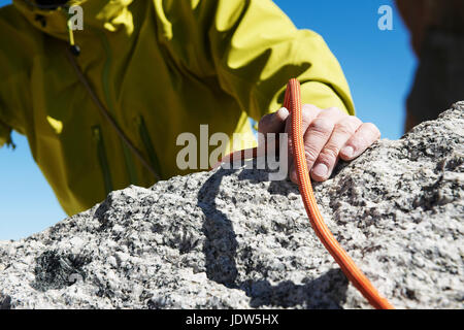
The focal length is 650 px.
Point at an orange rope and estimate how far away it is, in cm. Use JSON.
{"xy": [313, 205], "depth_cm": 48.3}
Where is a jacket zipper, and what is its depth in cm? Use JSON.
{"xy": [102, 158], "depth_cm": 95.2}
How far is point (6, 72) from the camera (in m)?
0.98
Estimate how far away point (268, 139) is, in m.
0.56
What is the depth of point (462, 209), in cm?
46.9
